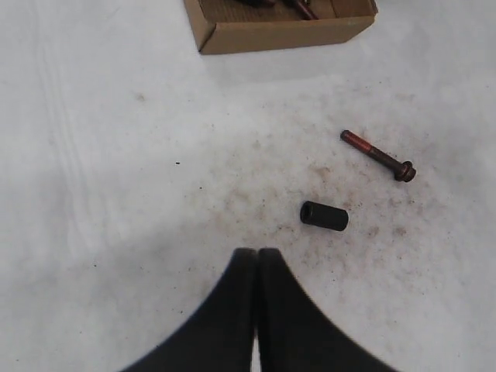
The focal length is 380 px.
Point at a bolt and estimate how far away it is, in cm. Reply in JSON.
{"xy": [404, 170], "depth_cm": 33.7}
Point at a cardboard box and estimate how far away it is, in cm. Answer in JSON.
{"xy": [228, 26], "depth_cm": 27.0}
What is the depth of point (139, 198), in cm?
25.6
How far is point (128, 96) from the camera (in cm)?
26.9
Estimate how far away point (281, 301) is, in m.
0.085
